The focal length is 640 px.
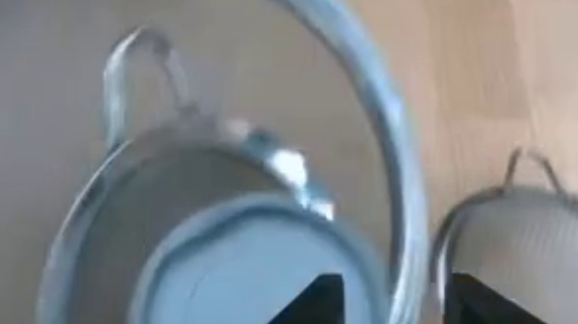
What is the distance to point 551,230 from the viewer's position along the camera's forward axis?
0.778ft

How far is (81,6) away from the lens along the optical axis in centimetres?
18.5

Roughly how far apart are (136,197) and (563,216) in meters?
0.164

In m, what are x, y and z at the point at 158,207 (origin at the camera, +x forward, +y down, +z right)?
(0.176, 0.012, -0.035)

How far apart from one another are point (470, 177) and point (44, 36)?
18.1 cm

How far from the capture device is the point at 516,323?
0.269 feet

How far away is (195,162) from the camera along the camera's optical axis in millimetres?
181

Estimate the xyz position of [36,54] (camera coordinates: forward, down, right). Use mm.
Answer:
(182, -30, -69)

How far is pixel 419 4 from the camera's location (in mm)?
308

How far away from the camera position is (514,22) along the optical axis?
1.040 feet

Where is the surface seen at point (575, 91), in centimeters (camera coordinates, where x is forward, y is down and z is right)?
(30.9, -3.5, 14.3)

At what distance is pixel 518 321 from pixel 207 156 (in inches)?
4.54

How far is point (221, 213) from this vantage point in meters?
0.169

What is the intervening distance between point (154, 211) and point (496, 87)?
0.623 ft

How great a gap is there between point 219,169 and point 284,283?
39mm

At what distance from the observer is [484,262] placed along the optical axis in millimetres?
226

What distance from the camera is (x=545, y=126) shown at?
0.297m
